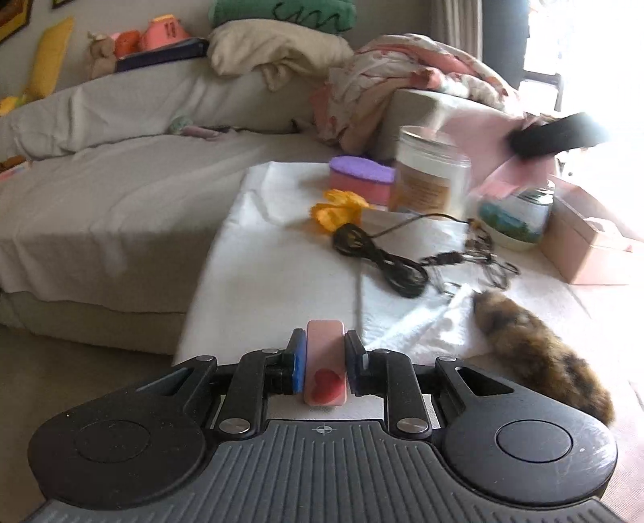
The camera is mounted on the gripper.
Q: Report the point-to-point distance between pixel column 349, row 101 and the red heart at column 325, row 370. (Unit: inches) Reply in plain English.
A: Straight-line distance, pixel column 349, row 101 to the red heart at column 325, row 370: 27.5 inches.
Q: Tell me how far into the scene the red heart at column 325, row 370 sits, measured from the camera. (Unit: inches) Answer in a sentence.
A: The scene depth at the red heart at column 325, row 370 is 4.6 inches.
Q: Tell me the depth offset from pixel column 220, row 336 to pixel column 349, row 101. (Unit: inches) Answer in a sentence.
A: The camera's distance to pixel column 349, row 101 is greater than its distance to pixel column 220, row 336 by 19.1 inches.
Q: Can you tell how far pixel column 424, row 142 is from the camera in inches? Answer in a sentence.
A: The camera's distance to pixel column 424, row 142 comes out to 8.5 inches.
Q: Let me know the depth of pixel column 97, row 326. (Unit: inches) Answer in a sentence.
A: The photo places pixel column 97, row 326 at a depth of 21.7 inches.
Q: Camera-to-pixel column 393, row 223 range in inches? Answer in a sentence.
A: Relative to the camera, pixel column 393, row 223 sits at a depth of 9.7 inches.
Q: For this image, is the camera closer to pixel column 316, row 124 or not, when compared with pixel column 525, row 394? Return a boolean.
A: False
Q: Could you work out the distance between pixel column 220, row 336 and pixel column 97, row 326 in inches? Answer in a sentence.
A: The real-world distance between pixel column 220, row 336 and pixel column 97, row 326 is approximately 24.2 inches.
